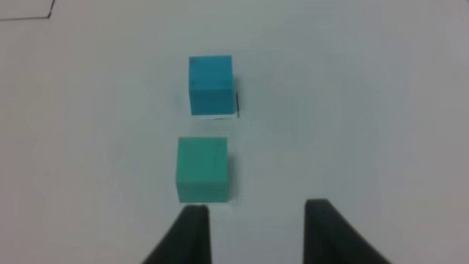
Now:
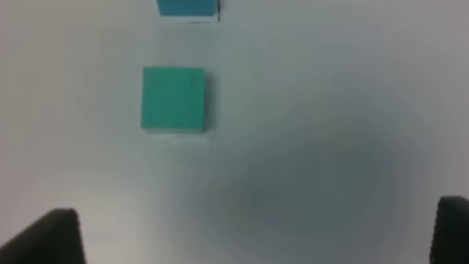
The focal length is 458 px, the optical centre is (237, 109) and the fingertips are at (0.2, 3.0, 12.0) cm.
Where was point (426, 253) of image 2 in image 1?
out of view
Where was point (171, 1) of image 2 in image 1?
[201, 95]
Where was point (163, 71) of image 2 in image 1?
[195, 139]
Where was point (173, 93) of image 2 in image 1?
[202, 155]
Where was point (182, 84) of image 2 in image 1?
[209, 148]
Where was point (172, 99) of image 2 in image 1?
[201, 160]
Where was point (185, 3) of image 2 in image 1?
[212, 97]
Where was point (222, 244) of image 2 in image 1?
out of view
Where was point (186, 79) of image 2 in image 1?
[213, 144]
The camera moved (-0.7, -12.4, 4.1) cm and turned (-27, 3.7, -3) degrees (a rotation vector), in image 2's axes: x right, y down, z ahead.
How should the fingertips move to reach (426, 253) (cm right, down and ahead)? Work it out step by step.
Same point in image 1: out of view, so can't triangulate
Depth by eye: about 33.1 cm
Right of the camera: about 13.5 cm
Down from the camera: about 10.3 cm
From the fingertips = (right, down, depth) - fingertips = (13.5, 10.3, 33.1) - (0.2, 3.0, 12.0) = (13.3, 7.3, 21.1) cm
Would closing now pinch that exact spot? no
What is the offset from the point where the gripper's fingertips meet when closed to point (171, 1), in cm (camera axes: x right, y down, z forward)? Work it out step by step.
Same point in image 1: (201, 95)
Lens distortion: small
With the camera's turn undone = (201, 95) rotated by (27, -3.7, 3) degrees = (170, -147)
Disparity in y = -147 - 1 = -148 px
Pixels from centre = -147 - 109 = -256 px
Depth = (focal length * move down - pixels from centre * move ahead) / disparity = (458 * (-12.4) - (-256) * 4.1) / (-148) = (-5679.2 - (-1049.6)) / (-148) = -4629.6 / (-148) = 31.3 cm
Right of the camera = (x - centre x) * depth / focal length = (171 - 237) * 31.3 / 458 = -4.5 cm
Down from the camera = (y - centre y) * depth / focal length = (1 - 109) * 31.3 / 458 = -7.4 cm
From the fingertips = (right, down, depth) - fingertips = (-4.5, -7.4, 31.3) - (0.2, 3.0, 12.0) = (-4.7, -10.4, 19.3) cm
Would closing now pinch that exact spot? no
